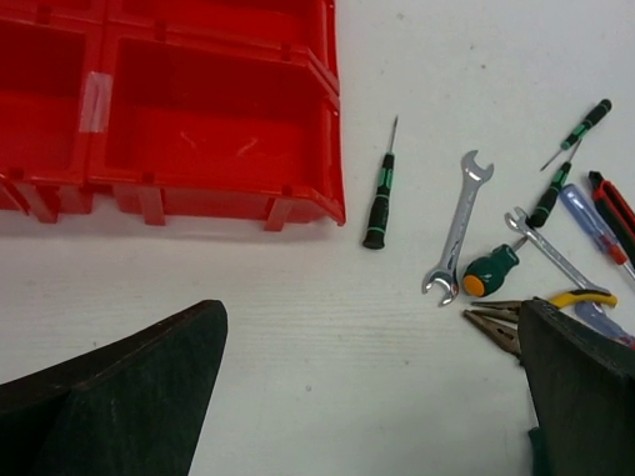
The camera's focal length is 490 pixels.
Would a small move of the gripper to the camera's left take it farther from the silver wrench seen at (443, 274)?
yes

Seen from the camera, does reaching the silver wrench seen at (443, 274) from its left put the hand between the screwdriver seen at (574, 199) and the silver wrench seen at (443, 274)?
no

